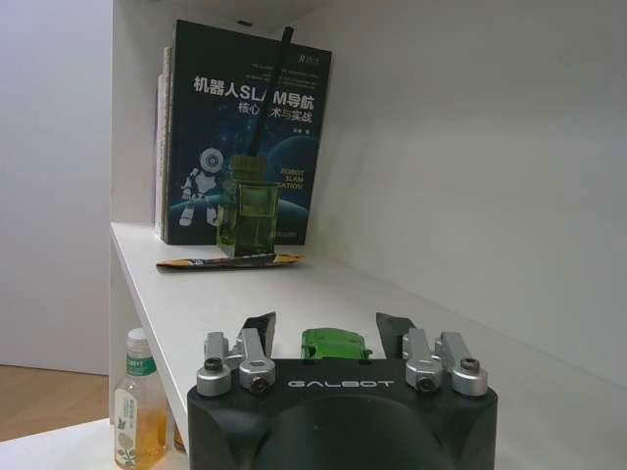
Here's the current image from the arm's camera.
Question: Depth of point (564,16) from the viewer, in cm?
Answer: Approximately 26.6 cm.

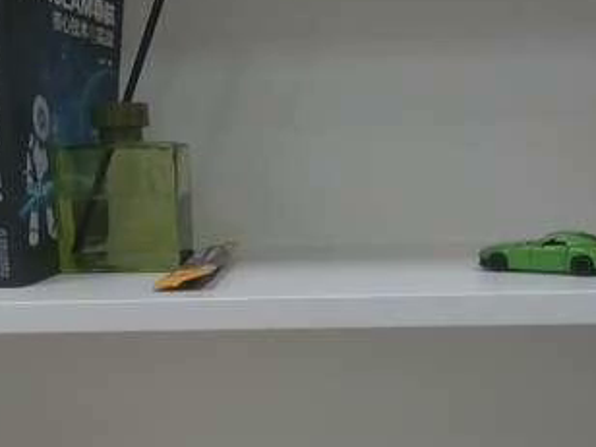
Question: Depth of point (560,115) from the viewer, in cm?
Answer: Approximately 64.9 cm.

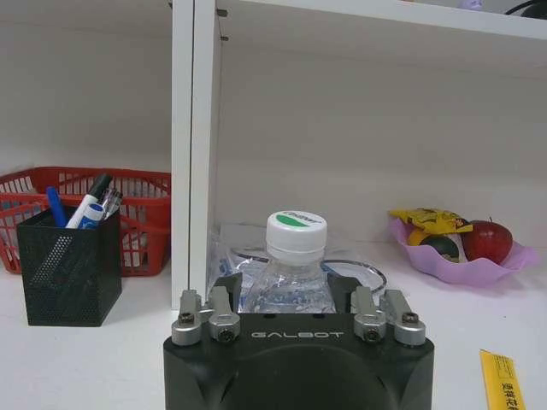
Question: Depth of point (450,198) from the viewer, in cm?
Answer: Approximately 64.9 cm.

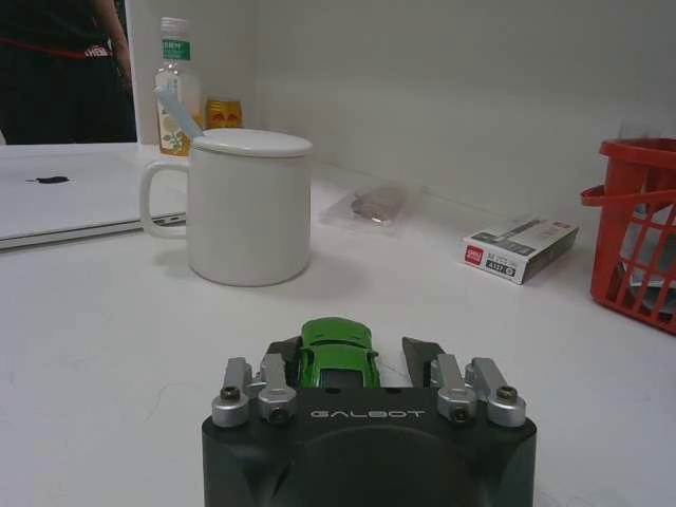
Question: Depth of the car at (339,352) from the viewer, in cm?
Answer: Approximately 19.7 cm.

